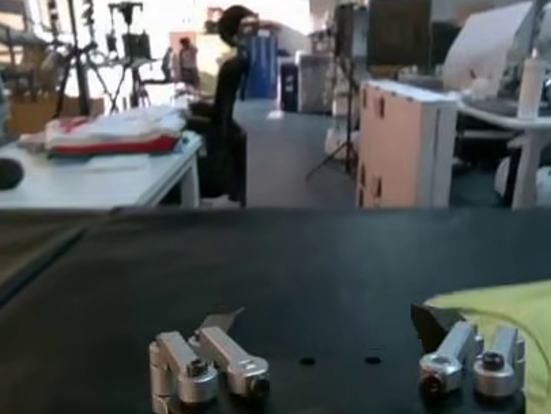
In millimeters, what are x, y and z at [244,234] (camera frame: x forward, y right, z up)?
(624, -42, -39)

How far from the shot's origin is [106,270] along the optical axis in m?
0.540

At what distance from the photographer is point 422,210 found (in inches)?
27.13

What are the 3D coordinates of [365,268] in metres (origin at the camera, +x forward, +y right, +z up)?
(0.527, 0.108, -0.074)

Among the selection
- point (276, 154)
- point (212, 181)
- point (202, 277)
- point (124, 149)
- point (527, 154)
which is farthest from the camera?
point (276, 154)

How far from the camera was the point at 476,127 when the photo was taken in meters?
3.799

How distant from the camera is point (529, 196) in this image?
1.576m

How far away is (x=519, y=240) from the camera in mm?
586

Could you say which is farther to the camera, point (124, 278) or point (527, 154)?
point (527, 154)

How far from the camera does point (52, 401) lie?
34.9 cm

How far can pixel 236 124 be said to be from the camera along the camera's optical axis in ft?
7.032

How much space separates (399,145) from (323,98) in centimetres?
510.6

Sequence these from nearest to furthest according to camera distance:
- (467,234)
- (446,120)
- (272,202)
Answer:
(467,234) → (446,120) → (272,202)

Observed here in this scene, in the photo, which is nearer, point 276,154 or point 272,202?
point 272,202

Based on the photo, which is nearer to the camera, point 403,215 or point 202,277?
point 202,277

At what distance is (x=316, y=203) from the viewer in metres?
3.042

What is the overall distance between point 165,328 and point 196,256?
0.146 metres

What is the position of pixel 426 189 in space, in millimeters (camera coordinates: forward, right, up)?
(1325, 459, 52)

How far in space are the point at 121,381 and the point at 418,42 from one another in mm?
2119

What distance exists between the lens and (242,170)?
2.143 m

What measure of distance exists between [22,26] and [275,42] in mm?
3954

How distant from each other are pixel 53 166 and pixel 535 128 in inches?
53.43

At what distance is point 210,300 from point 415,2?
205.0cm
